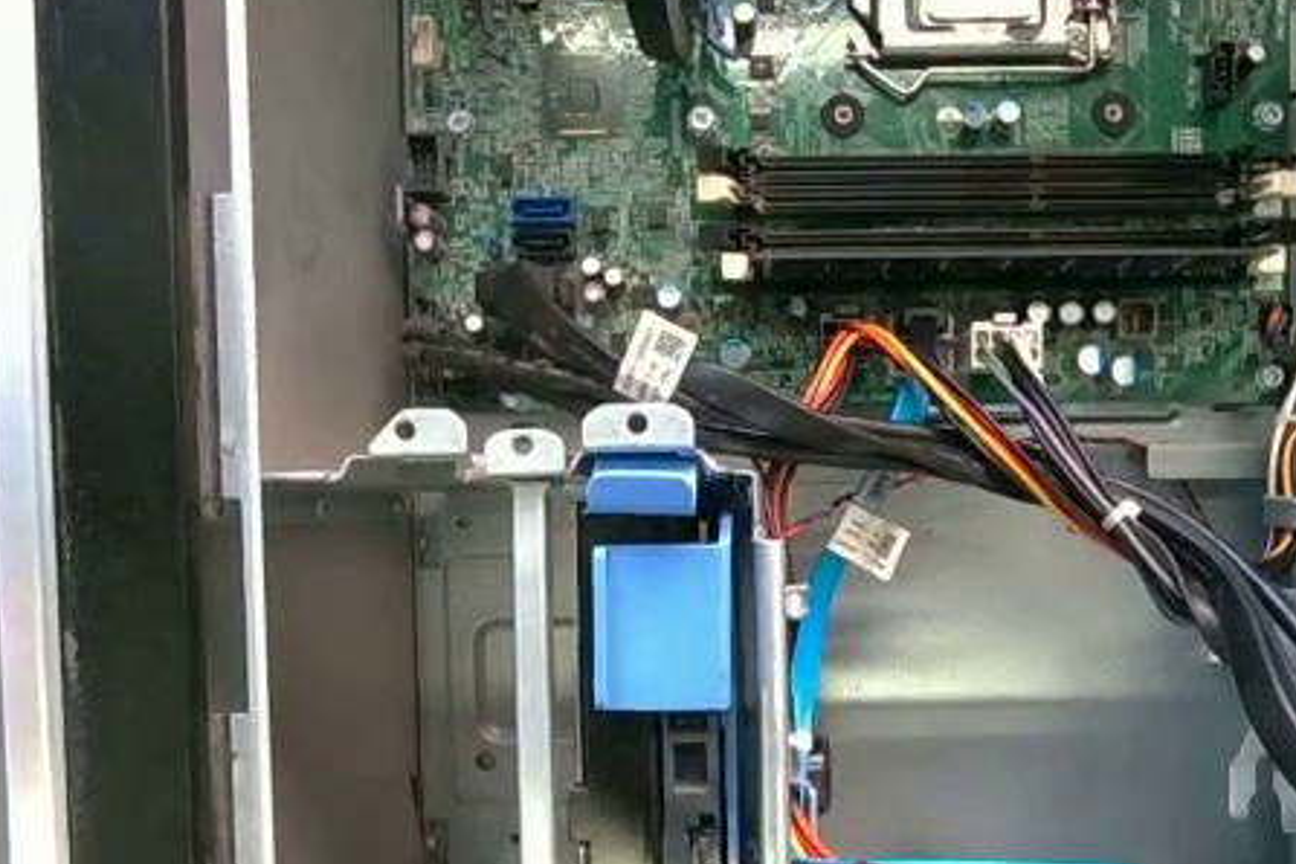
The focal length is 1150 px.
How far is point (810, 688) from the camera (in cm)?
27.3
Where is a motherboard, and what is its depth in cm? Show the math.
Pixel: (952, 91)
Edge pixels: (407, 124), (1288, 124)
Apparent size = 1288 − 407 = 881 px
Actual size ≈ 24.3 cm
Distance from the camera = focal length × actual size / apparent size = 1150 × 24.3 / 881 = 31.7 cm
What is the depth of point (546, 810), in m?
0.18
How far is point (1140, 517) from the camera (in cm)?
26.9
